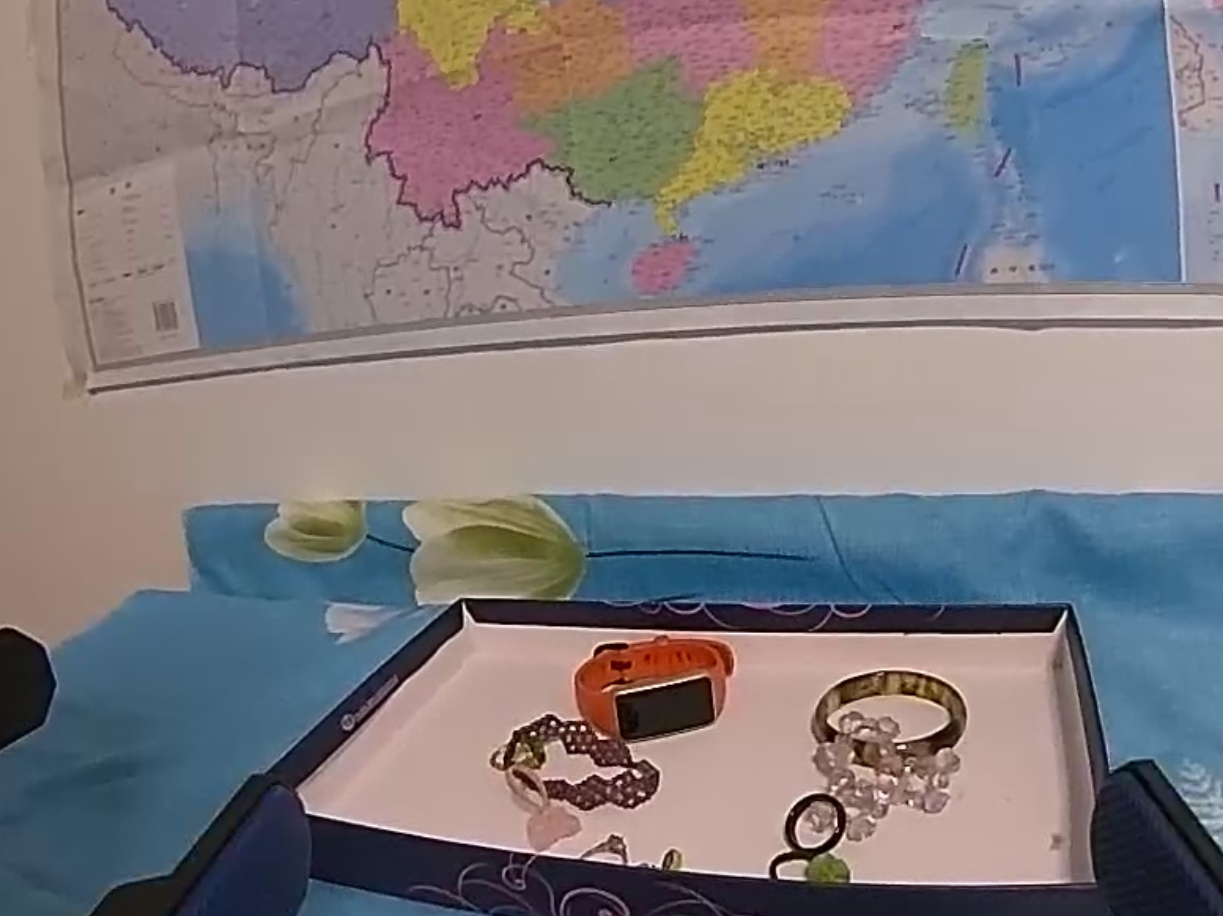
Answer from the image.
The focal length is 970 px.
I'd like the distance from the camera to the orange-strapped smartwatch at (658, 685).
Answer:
The depth is 39 cm.
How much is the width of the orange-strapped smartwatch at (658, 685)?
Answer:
Probably around 6 cm.
